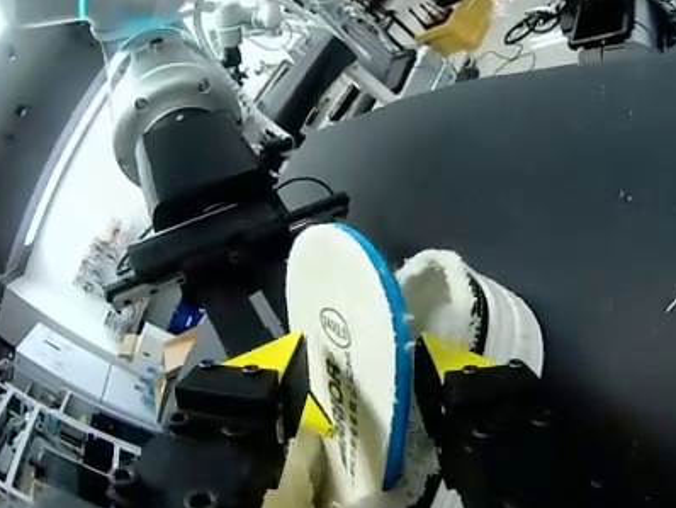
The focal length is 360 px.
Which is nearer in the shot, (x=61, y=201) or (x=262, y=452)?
(x=262, y=452)

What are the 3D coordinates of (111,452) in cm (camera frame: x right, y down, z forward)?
(-206.0, 187.3, 240.8)

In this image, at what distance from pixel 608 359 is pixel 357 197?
0.886 feet

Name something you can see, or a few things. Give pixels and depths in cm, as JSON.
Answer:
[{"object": "insole", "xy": [340, 320], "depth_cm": 10.8}]

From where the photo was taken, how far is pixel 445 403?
7.7cm

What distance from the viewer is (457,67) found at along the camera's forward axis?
1.689m

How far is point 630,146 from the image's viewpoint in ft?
0.408

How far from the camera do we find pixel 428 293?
0.481 feet

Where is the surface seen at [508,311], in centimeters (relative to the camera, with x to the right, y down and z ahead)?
(6.7, 2.5, 13.1)

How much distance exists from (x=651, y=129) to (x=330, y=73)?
50.79 inches

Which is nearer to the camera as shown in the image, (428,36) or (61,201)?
(428,36)

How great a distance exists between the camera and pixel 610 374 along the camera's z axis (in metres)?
0.101

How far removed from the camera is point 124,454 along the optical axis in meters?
2.557

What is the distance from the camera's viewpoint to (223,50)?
4.073ft

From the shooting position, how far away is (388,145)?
13.43 inches

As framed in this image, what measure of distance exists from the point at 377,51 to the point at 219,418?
1.898 meters

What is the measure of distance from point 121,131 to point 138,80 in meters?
0.036

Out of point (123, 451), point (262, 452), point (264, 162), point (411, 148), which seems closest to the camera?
point (262, 452)
